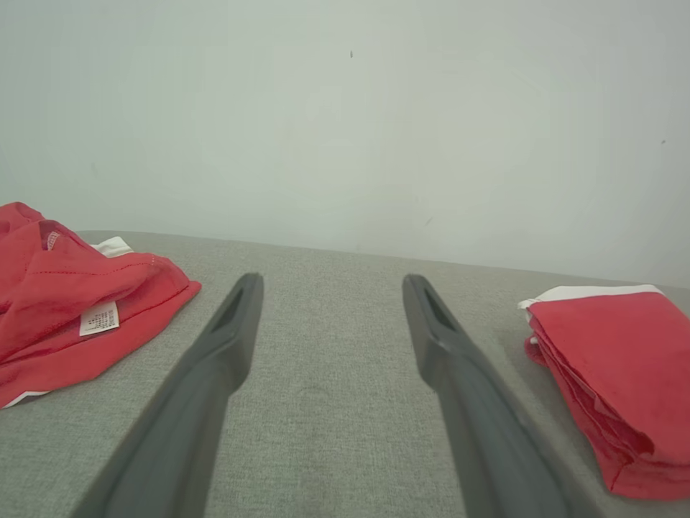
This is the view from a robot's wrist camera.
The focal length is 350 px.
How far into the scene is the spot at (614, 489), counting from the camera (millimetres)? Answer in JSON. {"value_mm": 211}
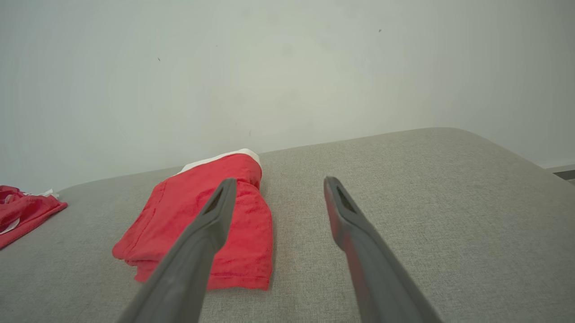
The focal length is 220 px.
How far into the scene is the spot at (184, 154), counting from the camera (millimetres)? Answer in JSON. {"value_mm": 705}
